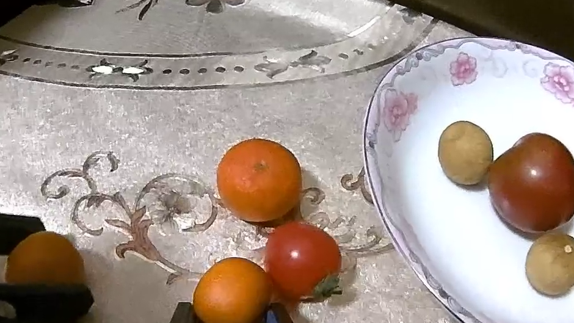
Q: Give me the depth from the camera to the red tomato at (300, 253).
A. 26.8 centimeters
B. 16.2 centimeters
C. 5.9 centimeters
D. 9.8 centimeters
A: B
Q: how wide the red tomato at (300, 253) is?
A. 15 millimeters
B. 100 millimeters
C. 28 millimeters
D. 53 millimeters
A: C
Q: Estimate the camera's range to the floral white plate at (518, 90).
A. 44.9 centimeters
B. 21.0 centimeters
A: B
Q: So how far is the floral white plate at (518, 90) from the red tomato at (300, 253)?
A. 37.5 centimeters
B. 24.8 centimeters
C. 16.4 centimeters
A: C
